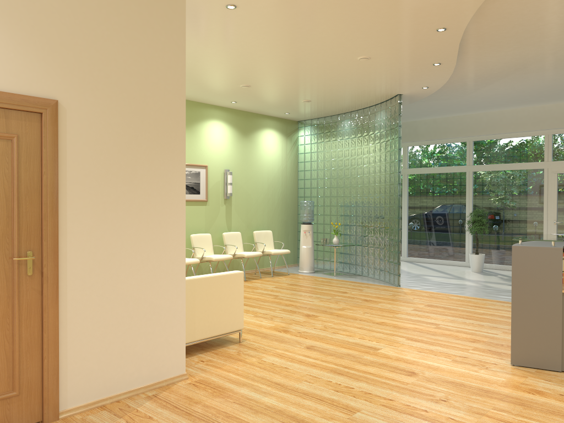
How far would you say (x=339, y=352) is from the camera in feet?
15.6

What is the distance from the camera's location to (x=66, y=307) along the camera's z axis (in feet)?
10.8

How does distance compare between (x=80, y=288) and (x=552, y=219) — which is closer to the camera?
(x=80, y=288)

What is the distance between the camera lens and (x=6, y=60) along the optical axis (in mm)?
2998

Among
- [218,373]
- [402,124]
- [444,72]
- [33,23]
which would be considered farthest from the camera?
[402,124]

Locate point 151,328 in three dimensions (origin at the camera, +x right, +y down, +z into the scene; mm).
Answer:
(-1011, 905, 3776)

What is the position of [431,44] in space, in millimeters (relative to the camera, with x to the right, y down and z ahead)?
(1781, -1991, 5818)

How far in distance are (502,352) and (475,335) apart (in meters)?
0.62

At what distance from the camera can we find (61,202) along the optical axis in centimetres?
326

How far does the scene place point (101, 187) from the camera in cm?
346

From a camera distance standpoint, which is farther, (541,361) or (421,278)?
(421,278)

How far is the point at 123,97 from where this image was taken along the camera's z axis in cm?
358

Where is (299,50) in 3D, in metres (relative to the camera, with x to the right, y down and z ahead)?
(0.22, -2.00, 6.07)

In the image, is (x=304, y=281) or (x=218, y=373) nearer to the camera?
(x=218, y=373)

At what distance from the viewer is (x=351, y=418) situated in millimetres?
3282

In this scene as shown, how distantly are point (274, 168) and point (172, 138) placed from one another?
687 cm

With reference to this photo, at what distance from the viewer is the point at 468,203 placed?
1128 centimetres

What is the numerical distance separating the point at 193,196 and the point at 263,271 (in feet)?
7.78

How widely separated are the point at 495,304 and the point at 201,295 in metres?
4.58

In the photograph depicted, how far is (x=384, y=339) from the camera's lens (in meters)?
5.23

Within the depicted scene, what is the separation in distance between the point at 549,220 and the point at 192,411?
30.3 feet

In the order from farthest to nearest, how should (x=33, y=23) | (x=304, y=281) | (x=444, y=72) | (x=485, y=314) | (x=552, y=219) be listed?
(x=552, y=219), (x=304, y=281), (x=444, y=72), (x=485, y=314), (x=33, y=23)

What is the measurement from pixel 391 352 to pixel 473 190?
751cm
